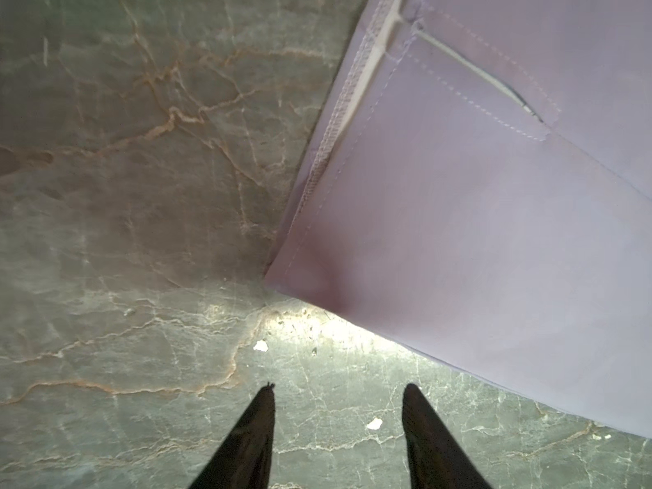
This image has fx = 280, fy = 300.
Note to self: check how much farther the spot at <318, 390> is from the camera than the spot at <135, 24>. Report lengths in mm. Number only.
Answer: 38
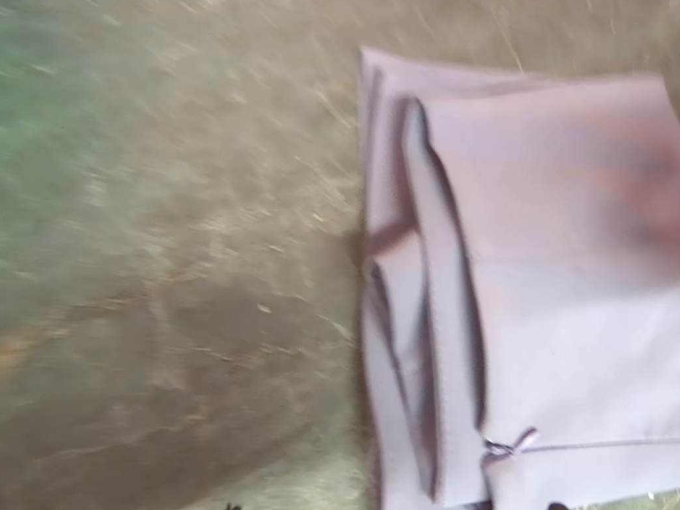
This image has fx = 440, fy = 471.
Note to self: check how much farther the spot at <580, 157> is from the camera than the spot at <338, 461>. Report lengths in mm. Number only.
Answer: 35
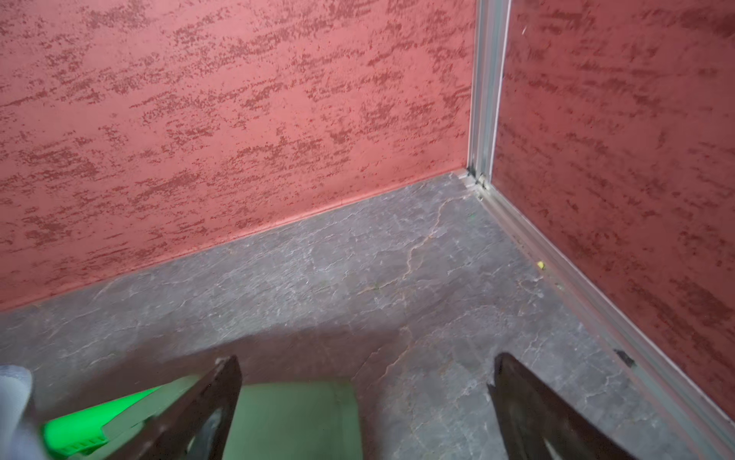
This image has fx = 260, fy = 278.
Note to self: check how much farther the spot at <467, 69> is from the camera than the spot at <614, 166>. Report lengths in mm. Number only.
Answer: 145
